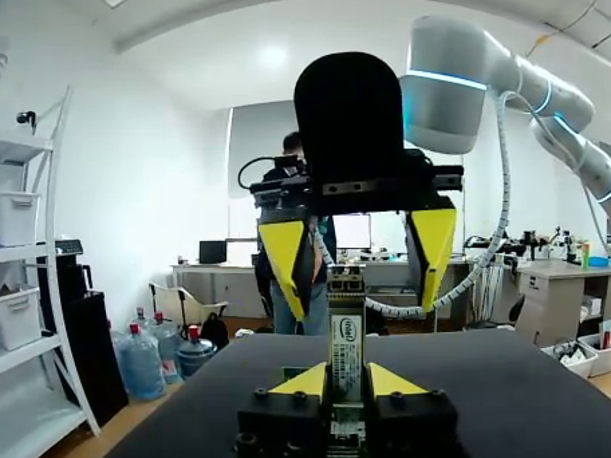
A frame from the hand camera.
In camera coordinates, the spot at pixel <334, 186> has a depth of 18 centimetres.
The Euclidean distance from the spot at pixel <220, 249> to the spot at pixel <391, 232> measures 179 centimetres.
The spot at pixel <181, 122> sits 278 centimetres from the camera.
